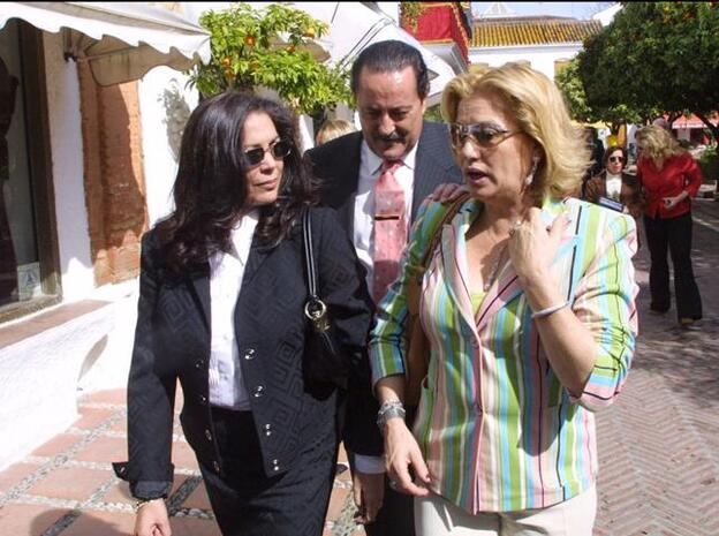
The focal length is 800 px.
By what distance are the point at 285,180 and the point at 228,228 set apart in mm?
227

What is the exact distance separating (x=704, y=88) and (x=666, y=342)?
986 centimetres

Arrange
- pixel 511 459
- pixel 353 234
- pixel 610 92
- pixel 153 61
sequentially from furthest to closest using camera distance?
pixel 610 92 > pixel 153 61 > pixel 353 234 > pixel 511 459

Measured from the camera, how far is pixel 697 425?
17.2 feet

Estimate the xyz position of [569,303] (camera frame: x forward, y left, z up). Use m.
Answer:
(1.78, -0.47, -0.08)

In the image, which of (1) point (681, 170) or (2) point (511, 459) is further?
(1) point (681, 170)

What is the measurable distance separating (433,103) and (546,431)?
7872mm

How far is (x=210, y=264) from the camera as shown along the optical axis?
217 centimetres

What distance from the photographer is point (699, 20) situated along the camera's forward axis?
1352 cm

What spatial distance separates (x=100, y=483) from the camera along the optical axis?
427 centimetres

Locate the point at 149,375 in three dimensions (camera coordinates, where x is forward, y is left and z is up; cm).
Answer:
(223, 59, -30)

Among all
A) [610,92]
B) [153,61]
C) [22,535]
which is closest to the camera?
[22,535]

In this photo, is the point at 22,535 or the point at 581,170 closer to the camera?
the point at 581,170

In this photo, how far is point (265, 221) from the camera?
86.1 inches

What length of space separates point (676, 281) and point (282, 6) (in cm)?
448

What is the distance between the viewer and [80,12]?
3754mm

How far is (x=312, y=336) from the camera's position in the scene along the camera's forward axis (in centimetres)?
216

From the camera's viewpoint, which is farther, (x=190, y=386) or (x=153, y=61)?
(x=153, y=61)

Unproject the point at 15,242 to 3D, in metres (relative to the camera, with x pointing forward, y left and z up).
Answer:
(5.26, 2.27, 0.17)

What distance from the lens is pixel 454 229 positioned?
6.70 feet

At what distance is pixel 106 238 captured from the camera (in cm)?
595

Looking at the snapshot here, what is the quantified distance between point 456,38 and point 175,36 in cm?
1579

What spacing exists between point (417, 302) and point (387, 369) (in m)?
0.20
